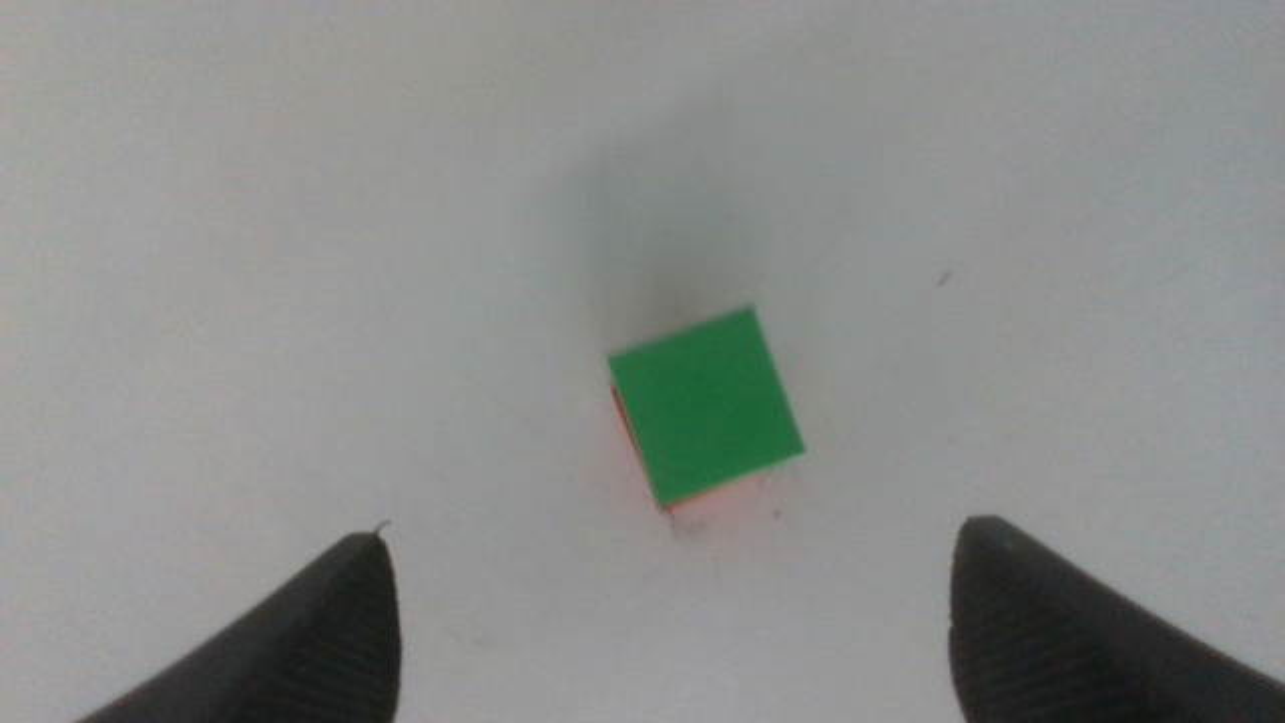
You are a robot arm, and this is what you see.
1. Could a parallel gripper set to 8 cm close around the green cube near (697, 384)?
Yes.
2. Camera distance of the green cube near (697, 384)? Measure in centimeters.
28.0 cm.
